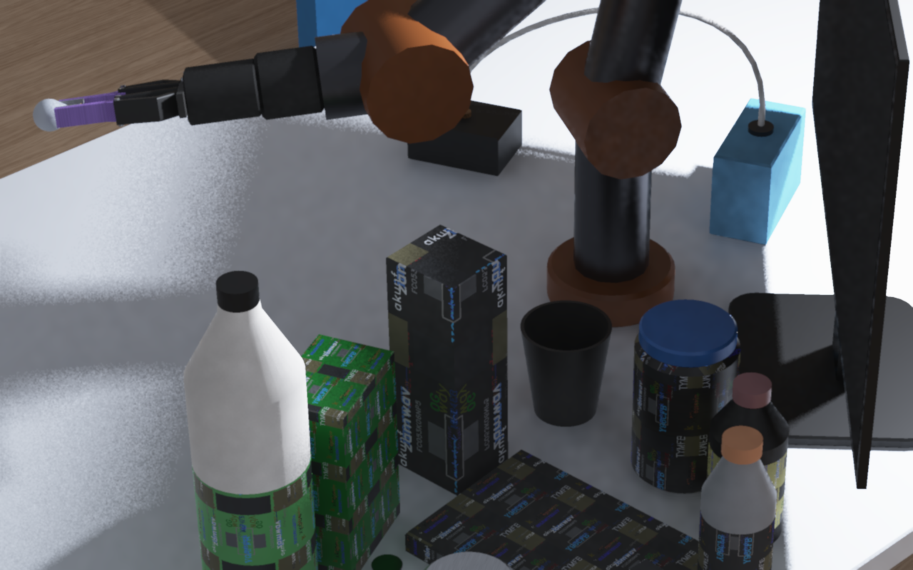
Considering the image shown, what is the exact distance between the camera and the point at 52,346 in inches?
84.70

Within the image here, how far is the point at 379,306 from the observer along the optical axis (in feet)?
7.21

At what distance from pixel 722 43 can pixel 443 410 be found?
84.2 cm

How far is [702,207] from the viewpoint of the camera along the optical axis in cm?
233.1

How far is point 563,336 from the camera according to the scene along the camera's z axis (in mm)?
2057

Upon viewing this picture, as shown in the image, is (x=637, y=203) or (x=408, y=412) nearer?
(x=408, y=412)

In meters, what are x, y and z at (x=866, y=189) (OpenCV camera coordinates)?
(0.306, -0.072, 1.769)

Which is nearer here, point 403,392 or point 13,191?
point 403,392

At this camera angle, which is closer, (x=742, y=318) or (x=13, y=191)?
(x=742, y=318)

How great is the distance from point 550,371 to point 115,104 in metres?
0.42

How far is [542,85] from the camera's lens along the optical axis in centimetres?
254.2

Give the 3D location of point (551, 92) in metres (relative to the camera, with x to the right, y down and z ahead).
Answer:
(0.085, -0.172, 2.120)

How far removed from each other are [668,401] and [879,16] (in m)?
0.37

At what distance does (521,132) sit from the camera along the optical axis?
2.42m

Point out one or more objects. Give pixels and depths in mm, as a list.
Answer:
- bottle [250, 439]: 1694 mm
- box [352, 448]: 1812 mm

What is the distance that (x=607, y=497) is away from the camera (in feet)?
6.33

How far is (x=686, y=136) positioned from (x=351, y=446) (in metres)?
0.76

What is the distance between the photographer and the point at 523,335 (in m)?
2.00
